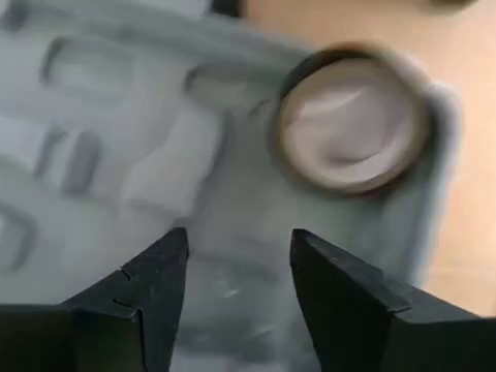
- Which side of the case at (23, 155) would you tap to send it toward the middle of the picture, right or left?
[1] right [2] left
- 2
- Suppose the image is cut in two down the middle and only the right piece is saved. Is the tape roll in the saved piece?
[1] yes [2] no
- 1
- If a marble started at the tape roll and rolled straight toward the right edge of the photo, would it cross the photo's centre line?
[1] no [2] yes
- 1
